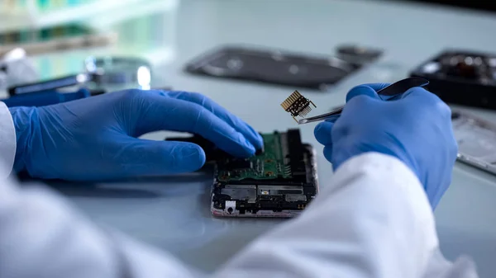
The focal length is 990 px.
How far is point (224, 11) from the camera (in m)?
1.16
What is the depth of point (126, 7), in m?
1.14
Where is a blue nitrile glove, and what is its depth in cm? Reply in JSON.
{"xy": [116, 134], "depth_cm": 69.5}
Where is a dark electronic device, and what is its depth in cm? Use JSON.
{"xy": [279, 65], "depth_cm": 98.2}
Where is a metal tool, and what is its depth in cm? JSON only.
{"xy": [382, 94], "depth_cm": 67.8}
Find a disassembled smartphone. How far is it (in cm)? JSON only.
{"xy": [264, 178], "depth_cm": 68.6}
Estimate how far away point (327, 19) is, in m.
1.15
